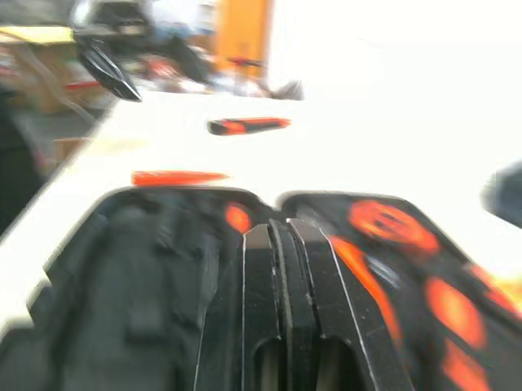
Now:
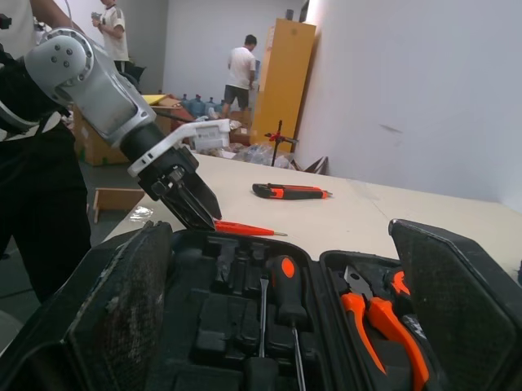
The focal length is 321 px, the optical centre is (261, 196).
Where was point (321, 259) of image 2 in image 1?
[278, 202]
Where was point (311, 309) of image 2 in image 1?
hidden
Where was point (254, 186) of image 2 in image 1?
[210, 123]
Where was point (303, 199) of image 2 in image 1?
[265, 131]
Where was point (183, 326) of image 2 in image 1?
[118, 305]
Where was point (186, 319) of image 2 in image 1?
[121, 296]
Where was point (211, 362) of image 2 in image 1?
[148, 346]
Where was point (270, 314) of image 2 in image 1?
[219, 276]
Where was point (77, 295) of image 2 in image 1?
on the gripper
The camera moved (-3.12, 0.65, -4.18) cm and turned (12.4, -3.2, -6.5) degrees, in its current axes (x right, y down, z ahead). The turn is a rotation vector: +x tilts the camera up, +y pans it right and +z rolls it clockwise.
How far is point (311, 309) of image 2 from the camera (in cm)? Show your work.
Same point in image 1: hidden, so can't triangulate
Estimated depth ~ 24.5 cm
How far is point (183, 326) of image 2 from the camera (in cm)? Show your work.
Same point in image 1: (118, 305)
Lens distortion: small
Without the rotation = (118, 305) rotated by (-12.4, 3.2, 6.5) degrees = (110, 368)
Shift in x = 110 - 183 = -73 px
Pixels from centre = 110 - 261 = -151 px
Depth = (focal length * move right - pixels from centre * move ahead) / shift = (321 * (-3.12) - (-151) * (-4.18)) / (-73) = (-1001.52 - 631.18) / (-73) = -1632.7 / (-73) = 22.4 cm
